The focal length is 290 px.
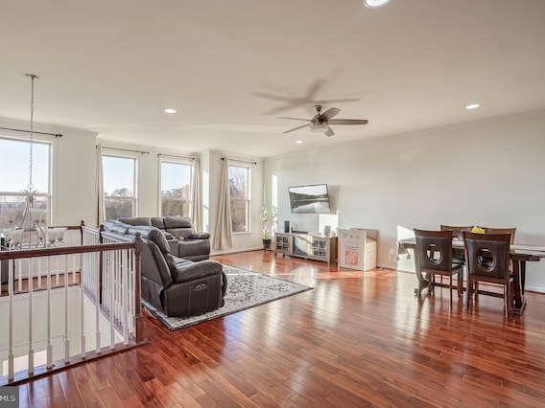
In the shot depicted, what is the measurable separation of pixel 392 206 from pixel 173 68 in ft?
16.3

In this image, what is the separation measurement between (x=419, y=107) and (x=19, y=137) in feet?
21.9

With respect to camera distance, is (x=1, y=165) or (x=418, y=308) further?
(x=1, y=165)

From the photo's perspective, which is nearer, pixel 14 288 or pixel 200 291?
pixel 200 291

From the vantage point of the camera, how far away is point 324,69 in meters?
3.14

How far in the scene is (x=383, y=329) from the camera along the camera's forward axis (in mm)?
3195

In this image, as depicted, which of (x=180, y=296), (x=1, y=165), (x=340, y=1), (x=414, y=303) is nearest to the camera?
(x=340, y=1)

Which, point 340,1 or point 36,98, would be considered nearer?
point 340,1

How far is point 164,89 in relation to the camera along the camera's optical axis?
11.9 feet

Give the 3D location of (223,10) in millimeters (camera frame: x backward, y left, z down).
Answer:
(-2177, 372, -1452)

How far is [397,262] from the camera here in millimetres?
6157

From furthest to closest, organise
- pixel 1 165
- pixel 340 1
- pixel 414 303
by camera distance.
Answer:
pixel 1 165 > pixel 414 303 > pixel 340 1

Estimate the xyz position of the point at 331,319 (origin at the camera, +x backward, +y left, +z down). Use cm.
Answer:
(-346, -68, 135)

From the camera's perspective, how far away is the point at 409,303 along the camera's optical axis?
13.4ft

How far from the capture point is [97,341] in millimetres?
2490

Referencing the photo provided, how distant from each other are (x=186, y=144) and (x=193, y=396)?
5.67 meters

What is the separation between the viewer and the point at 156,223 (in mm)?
6536

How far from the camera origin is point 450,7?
2.20 meters

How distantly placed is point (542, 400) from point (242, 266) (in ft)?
15.8

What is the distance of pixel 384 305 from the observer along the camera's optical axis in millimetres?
4001

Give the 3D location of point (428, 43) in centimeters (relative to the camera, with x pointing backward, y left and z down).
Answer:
(-267, -138, -143)

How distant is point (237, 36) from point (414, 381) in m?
3.13

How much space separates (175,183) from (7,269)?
3819 millimetres
